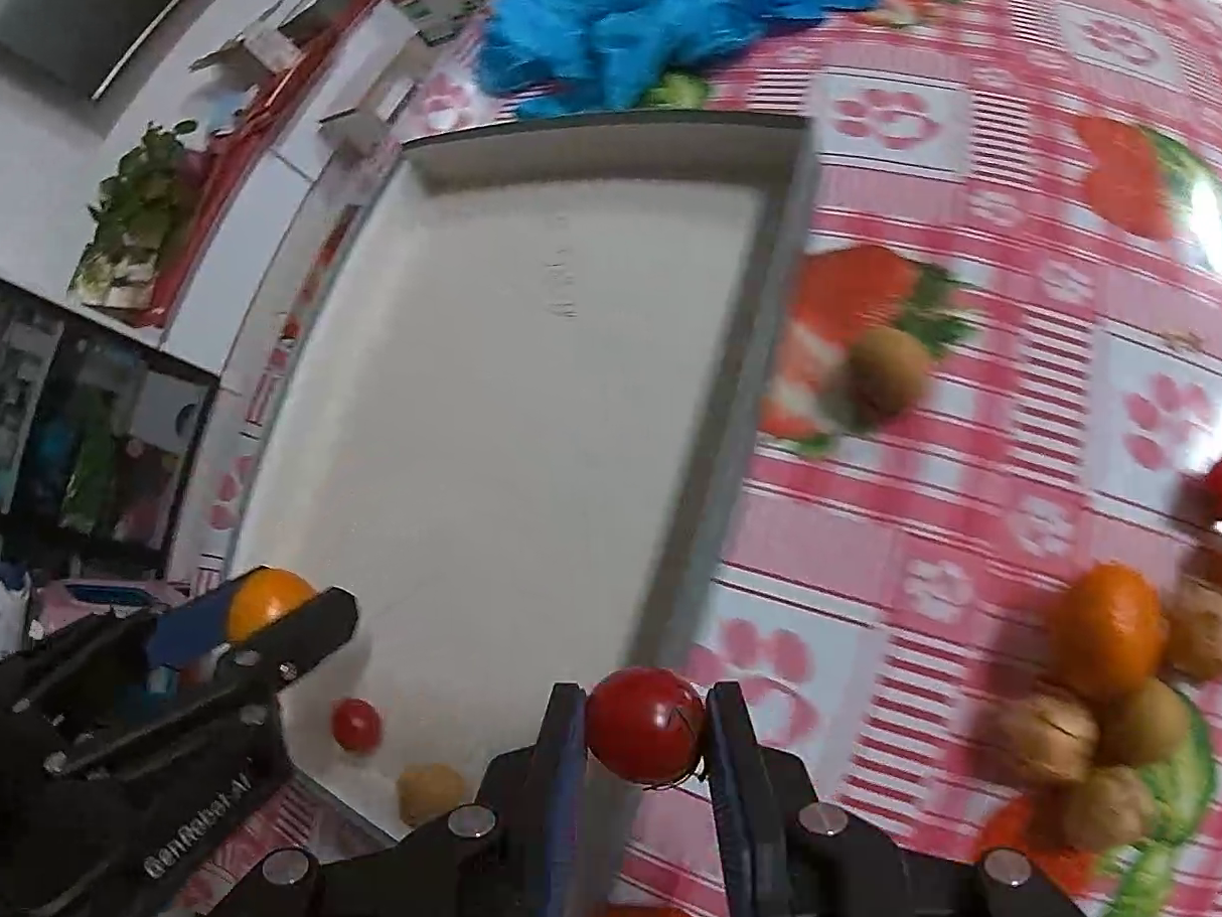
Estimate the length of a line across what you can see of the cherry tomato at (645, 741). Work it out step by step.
Physical size ≈ 2.3 cm
Edge pixels: (645, 667), (645, 785)
Apparent size = 785 - 667 = 118 px
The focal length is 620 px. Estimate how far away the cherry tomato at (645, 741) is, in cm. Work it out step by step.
Depth = focal length * physical size / apparent size = 620 * 2.3 / 118 = 12.1 cm
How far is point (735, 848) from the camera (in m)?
0.076
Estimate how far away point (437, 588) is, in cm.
23.4
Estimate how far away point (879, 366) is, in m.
0.174
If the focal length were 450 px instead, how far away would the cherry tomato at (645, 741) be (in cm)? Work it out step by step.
Depth = focal length * physical size / apparent size = 450 * 2.3 / 118 = 8.8 cm
